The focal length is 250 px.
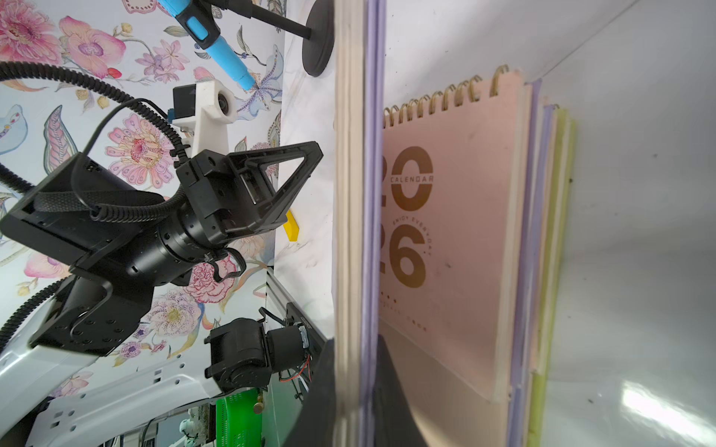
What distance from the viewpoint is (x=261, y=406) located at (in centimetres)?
70.3

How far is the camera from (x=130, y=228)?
0.20 meters

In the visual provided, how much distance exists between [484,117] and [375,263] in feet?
0.30

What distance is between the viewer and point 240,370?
0.35 metres

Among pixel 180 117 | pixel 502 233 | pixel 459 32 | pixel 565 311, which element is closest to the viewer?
pixel 502 233

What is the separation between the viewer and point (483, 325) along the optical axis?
120mm

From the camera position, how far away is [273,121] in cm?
69.9

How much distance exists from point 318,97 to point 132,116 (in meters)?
0.44

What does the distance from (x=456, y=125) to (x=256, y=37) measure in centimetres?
72.3

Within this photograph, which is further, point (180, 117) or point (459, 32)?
point (180, 117)

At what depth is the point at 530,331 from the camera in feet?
0.44

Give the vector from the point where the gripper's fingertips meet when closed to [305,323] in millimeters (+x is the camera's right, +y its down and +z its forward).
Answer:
(-80, 132, 355)

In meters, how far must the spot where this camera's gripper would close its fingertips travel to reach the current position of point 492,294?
0.07

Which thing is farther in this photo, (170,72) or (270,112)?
(270,112)

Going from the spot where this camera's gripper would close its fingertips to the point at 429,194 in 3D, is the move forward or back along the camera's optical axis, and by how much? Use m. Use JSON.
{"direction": "forward", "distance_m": 0.046}

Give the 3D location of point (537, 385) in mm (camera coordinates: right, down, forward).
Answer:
(110, 93, 146)

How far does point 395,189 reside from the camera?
6.36 inches

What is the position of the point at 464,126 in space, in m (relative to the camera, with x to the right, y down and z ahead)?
(0.057, -0.041, 0.124)

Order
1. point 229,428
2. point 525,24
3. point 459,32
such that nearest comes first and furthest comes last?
point 525,24, point 459,32, point 229,428

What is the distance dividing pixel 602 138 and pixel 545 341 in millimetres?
108

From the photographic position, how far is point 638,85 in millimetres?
120

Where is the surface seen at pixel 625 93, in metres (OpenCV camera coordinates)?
(0.137, -0.056, 0.124)

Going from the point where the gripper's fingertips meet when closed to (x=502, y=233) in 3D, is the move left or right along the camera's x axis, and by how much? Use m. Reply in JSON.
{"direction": "right", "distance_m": 0.067}

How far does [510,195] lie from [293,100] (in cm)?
53.5

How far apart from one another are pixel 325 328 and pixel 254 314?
41.8 centimetres

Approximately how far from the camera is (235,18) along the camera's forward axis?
627 millimetres

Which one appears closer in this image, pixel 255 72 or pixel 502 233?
pixel 502 233
